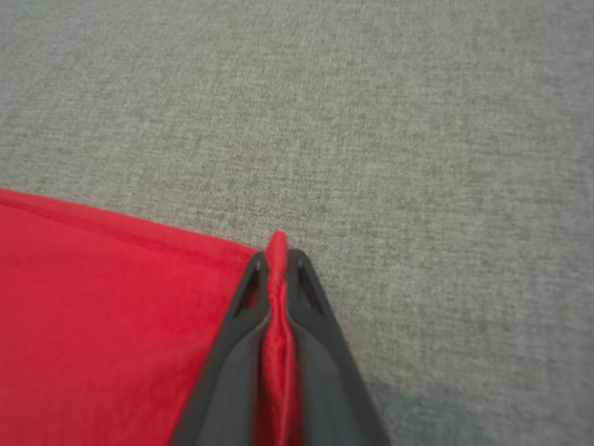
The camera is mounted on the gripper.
Next, the distance between the surface at (146, 266) and the surface at (272, 172). Measure in centimetres. -> approx. 4.4 centimeters
How far from the surface at (91, 423) is the surface at (19, 31) in centimetres? -> approx. 17.7 centimeters
What's the depth of the surface at (272, 172) in this frame in centimetres? -> approx. 10.8 centimeters
how far away is the surface at (257, 220) from the camera in this shot
Measure in centimetres. -> approx. 10.1 centimeters
The surface at (19, 31) further away than the surface at (346, 232)? Answer yes or no. -> yes
how far is the surface at (257, 220) from the surface at (321, 174) in real life
Measure in centimetres. -> approx. 2.3 centimeters
What's the distance to the surface at (91, 423) from the camera position in centimetres? -> approx. 7.8 centimeters
